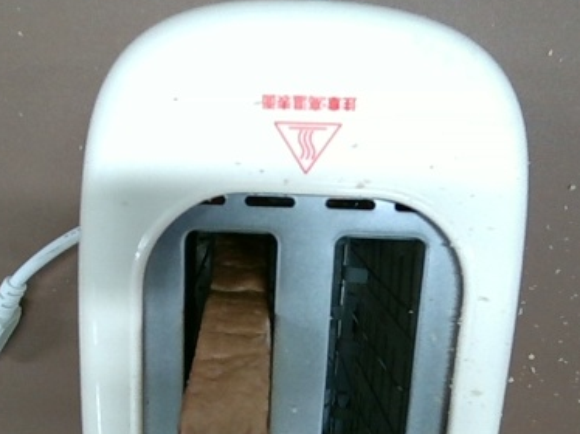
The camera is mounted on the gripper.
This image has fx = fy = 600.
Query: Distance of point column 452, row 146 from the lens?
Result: 162 millimetres
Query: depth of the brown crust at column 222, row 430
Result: 116 millimetres
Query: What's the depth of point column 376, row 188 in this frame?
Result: 164 millimetres
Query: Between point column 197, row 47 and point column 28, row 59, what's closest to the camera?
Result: point column 197, row 47
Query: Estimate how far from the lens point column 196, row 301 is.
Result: 176 millimetres
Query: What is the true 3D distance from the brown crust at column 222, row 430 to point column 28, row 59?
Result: 253 millimetres
